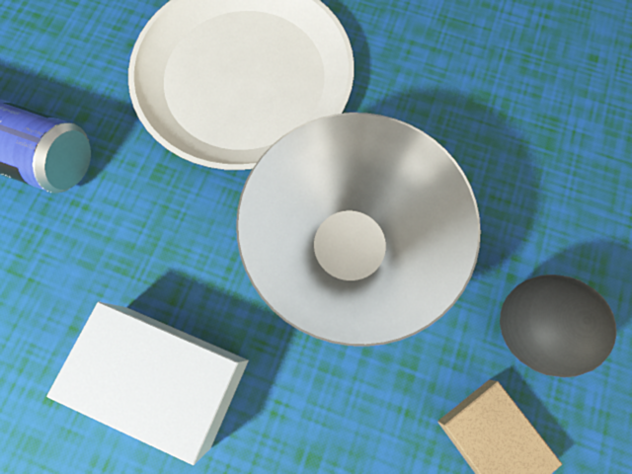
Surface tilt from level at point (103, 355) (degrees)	0 degrees
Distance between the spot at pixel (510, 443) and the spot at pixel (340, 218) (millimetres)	188 millimetres
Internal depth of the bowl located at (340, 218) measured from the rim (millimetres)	62 millimetres
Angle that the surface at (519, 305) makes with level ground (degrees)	67 degrees
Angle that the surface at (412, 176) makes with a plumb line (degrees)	36 degrees
